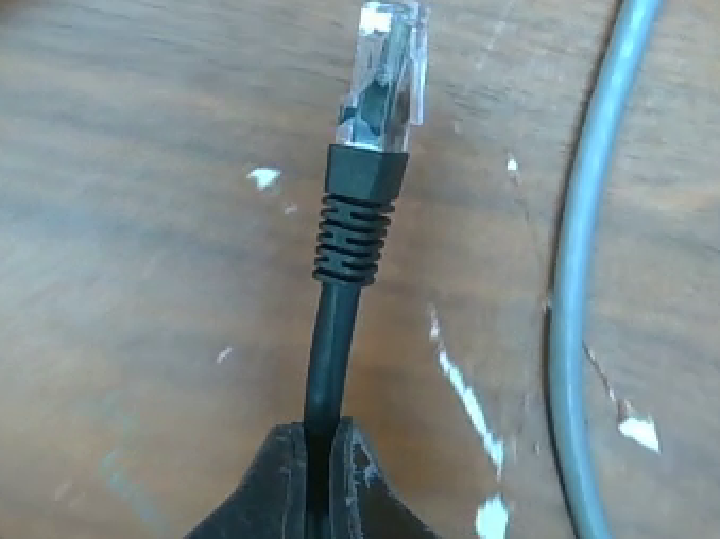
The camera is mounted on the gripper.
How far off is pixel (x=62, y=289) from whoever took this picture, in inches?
6.6 inches or so.
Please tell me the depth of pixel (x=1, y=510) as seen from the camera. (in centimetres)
Its depth is about 17.4 centimetres.
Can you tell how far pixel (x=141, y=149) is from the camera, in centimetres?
Looks like 16.2 centimetres.
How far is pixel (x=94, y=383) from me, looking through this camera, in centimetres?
The camera is 16.9 centimetres from pixel (x=94, y=383).
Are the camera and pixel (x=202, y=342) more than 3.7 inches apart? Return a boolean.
True
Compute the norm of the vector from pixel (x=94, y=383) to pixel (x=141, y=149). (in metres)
About 0.049 metres apart.
